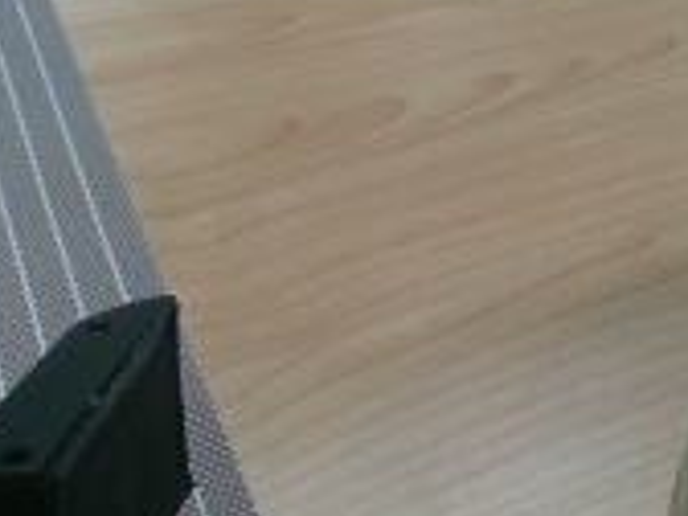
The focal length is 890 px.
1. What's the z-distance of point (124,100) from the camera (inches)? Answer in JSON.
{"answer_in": 12.6}
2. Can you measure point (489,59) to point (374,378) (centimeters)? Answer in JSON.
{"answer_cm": 16.6}
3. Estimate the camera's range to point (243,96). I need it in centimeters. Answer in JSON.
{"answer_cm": 32.8}
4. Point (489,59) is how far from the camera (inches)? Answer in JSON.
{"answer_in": 14.1}
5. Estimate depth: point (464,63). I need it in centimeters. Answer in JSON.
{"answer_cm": 35.6}
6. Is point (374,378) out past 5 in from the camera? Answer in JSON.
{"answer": true}
